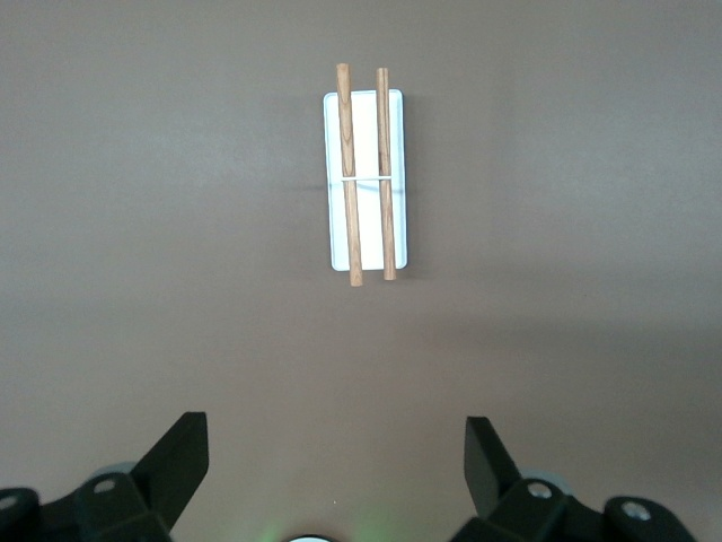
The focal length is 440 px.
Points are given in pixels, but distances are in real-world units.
How long would a straight line from pixel <373, 105> to pixel <28, 113> be?

19.0 inches

Tell me how far into the scene pixel <373, 105> sits, measured from the camera.

22.9 inches

Find the distance between pixel <258, 67> and the camera.

23.2 inches

